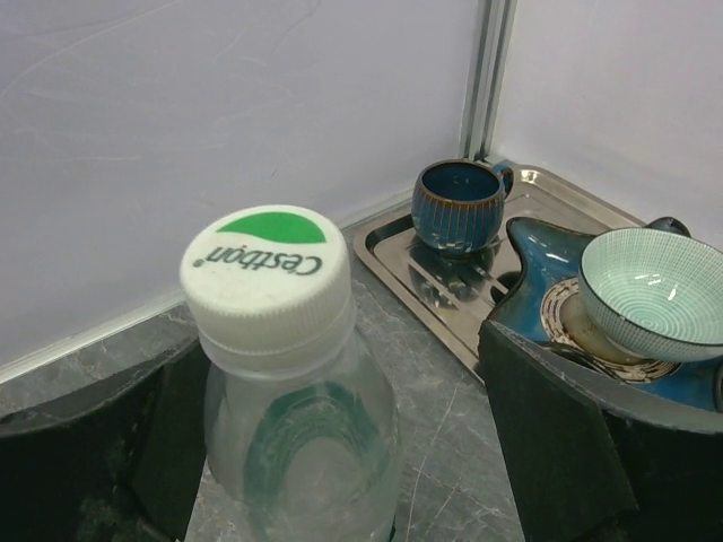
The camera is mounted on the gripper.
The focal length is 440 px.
Would a student be correct in claiming the camera is closer to the white bottle cap at <264, 273> than to the dark blue cup?
A. yes
B. no
A.
Would turning the camera to the right make the pale green bowl at <651, 282> drift toward the edge of the frame?
A. no
B. yes
A.
If the gripper sweeps from the far left of the camera view to the far right, does it pass the dark blue cup after or before passing its current position?
A. after
B. before
A.
To make space for a caption beside the white bottle cap at <264, 273>, away from the dark blue cup, should the image be padded on the right or left edge?
A. right
B. left
B.
Which of the white bottle cap at <264, 273> or the dark blue cup could the wrist camera touch with a longer straight move?
A. the dark blue cup
B. the white bottle cap
A.
